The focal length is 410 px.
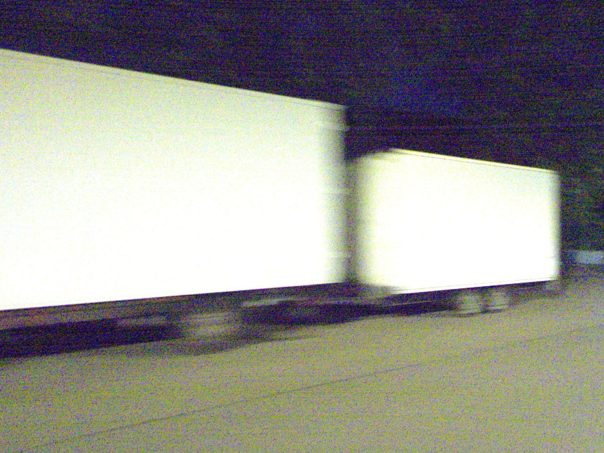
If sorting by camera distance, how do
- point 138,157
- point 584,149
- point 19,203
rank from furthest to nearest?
point 584,149 > point 138,157 > point 19,203

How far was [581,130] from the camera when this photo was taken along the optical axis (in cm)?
1345

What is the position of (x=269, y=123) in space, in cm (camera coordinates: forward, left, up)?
(540, 41, 128)

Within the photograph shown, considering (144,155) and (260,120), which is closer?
(144,155)

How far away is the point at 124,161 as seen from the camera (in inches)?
184

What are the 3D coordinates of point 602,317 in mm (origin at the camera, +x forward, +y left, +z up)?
(6738, -5162, -1509)

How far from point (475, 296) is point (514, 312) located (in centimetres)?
81

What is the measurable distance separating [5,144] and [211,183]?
198 cm

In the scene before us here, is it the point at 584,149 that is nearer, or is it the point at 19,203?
the point at 19,203

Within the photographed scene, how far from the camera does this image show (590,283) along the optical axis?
10.8 m

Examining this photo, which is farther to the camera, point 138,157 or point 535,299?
point 535,299

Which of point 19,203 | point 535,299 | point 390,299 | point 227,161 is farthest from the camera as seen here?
point 535,299

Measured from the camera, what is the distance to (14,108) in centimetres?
426

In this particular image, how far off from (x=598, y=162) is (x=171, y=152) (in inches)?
617

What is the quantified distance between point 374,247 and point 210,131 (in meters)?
3.19

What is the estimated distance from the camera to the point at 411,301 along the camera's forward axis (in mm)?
8333

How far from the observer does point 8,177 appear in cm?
421

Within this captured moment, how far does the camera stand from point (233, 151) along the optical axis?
5.18 meters

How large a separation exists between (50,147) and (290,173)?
8.72 feet

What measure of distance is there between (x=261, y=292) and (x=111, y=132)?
2728 mm

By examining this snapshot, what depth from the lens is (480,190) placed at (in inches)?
286

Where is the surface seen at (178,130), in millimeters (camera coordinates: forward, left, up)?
(4930, 1424, 1071)

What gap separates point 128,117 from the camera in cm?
469
